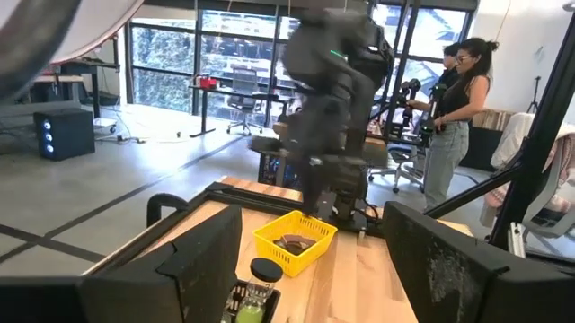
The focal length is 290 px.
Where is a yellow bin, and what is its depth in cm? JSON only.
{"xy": [294, 223], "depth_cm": 66.4}
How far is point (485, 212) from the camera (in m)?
2.217
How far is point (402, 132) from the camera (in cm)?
260.4
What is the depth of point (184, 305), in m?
0.061
